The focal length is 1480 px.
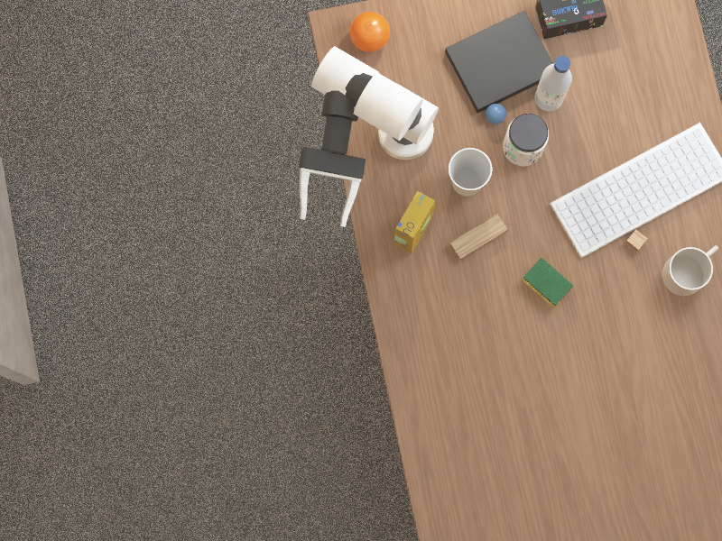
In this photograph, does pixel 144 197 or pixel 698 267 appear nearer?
pixel 698 267

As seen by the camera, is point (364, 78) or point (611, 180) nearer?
point (364, 78)

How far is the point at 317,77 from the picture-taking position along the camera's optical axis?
2.677 meters

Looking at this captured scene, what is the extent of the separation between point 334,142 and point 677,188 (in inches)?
30.96

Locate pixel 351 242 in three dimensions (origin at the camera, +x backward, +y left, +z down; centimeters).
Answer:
(-400.9, 2.6, -7.7)

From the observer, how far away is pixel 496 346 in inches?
118.28

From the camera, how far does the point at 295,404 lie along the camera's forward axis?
393.5 centimetres

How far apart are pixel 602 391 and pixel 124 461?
57.77 inches

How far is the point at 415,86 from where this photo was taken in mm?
3101

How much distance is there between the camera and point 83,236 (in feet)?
13.185

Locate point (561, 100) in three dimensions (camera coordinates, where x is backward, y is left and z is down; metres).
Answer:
(-3.034, -0.410, -0.348)

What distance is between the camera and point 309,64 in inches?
161.31

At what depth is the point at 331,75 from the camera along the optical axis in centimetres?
266.8

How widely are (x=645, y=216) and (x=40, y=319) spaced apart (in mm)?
1743

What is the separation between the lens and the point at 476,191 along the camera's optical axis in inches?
118.02

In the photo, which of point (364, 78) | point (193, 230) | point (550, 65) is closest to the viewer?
point (364, 78)

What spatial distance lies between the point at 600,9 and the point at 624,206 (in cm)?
41.1

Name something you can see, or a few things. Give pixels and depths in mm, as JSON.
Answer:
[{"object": "block", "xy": [478, 237], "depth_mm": 3021}, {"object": "mug", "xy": [688, 270], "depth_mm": 3024}]
